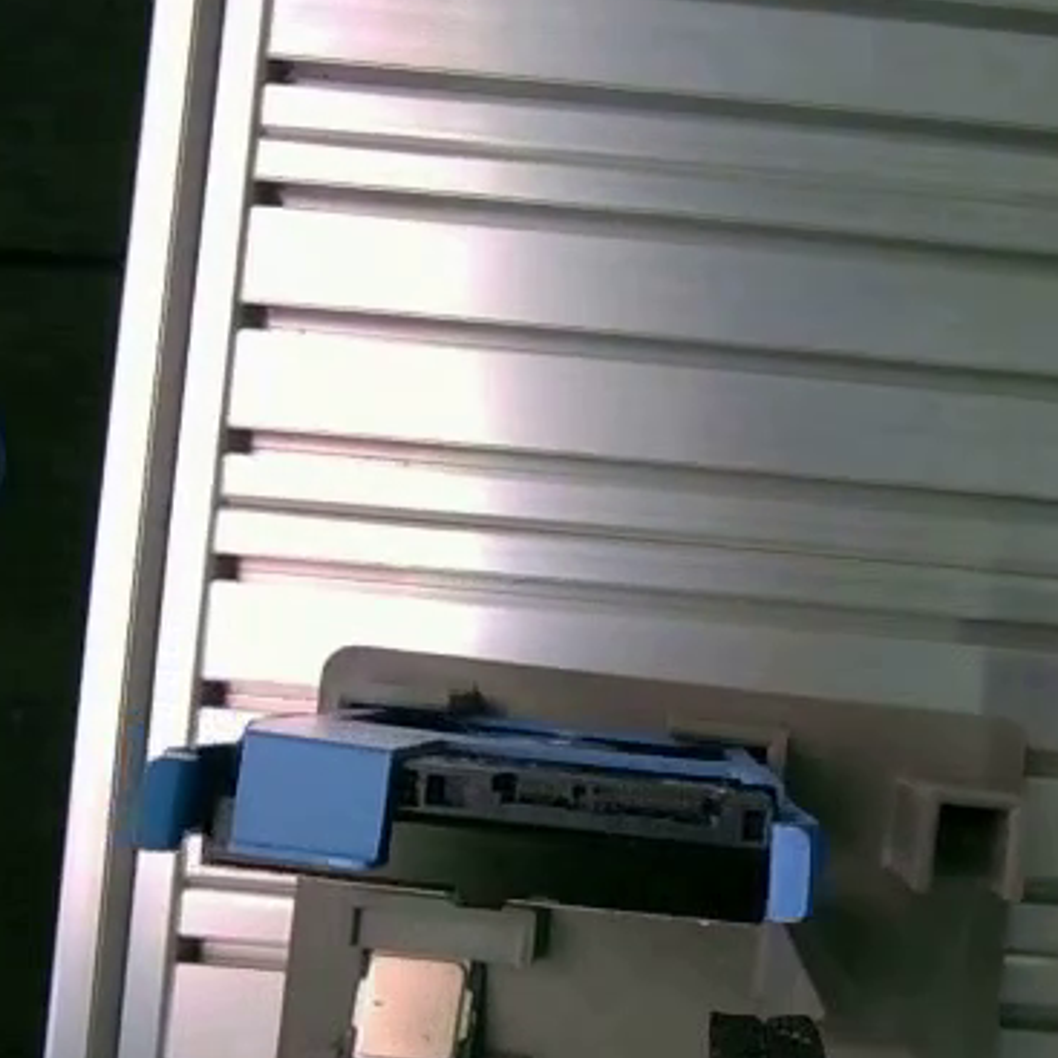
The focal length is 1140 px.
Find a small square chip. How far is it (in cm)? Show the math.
Position in the image: (413, 1007)
Endpoints: (356, 1009), (471, 1020)
Apparent size = √((471 - 356)² + (1020 - 1009)²) = 116 px
Real size ≈ 3.4 cm
Depth = focal length · real size / apparent size = 1140 · 3.4 / 116 = 33.4 cm
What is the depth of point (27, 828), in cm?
115.5
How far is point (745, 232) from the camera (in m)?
0.36
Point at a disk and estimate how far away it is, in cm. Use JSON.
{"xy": [479, 811], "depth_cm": 20.0}
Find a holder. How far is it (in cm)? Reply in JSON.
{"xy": [641, 958], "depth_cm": 34.5}
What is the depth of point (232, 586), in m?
0.35
